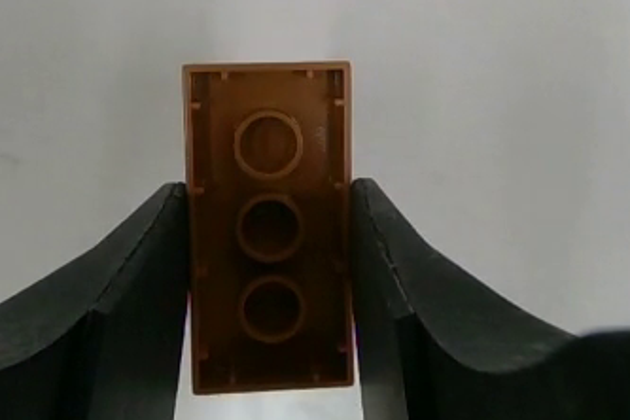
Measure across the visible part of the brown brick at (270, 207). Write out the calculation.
Actual span ~ 6.1 cm
Edges: (267, 64), (274, 388)
Apparent span = sqrt((274 - 267)**2 + (388 - 64)**2) = 324 px
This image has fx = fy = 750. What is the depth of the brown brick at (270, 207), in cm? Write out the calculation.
Depth = focal length * actual span / apparent span = 750 * 6.1 / 324 = 14.1 cm
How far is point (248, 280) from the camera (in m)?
0.140
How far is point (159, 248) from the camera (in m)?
0.112
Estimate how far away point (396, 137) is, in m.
0.264
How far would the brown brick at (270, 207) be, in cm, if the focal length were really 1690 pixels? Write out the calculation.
Depth = focal length * actual span / apparent span = 1690 * 6.1 / 324 = 31.8 cm
